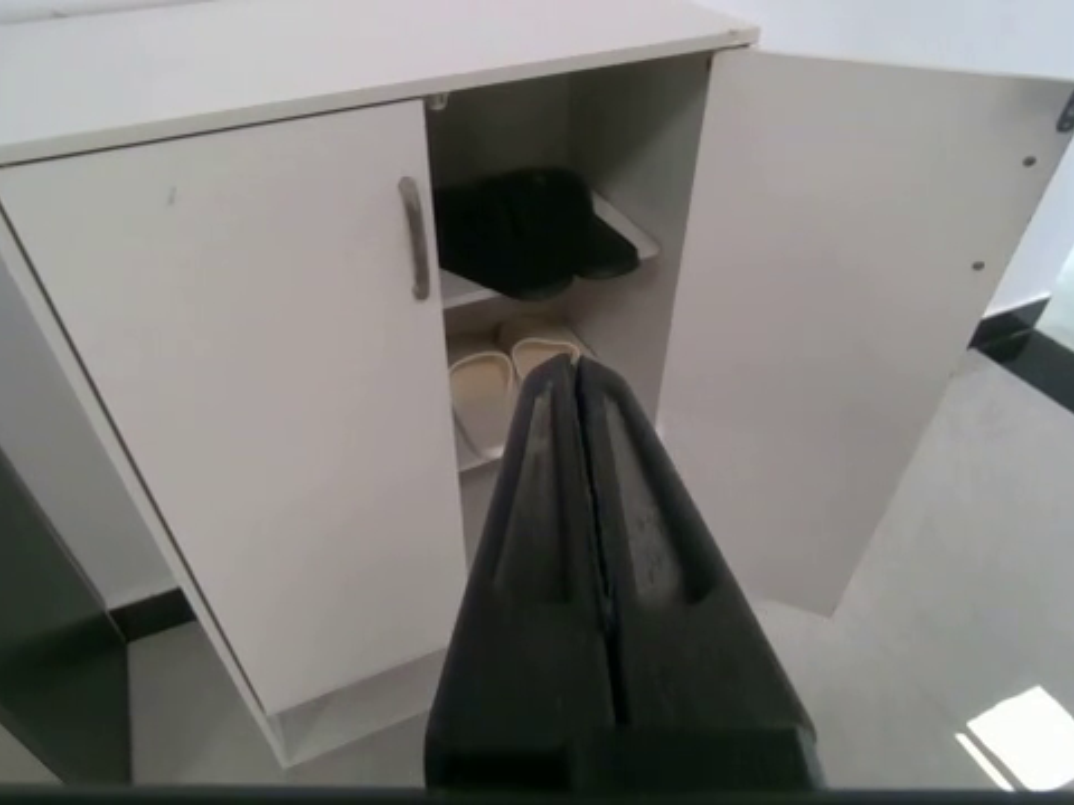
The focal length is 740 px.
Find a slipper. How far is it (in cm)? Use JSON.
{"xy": [533, 338], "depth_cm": 87.5}
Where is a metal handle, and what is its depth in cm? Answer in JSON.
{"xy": [410, 182], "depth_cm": 47.2}
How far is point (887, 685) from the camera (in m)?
1.012
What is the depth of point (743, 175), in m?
0.569
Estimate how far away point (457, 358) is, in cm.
86.8
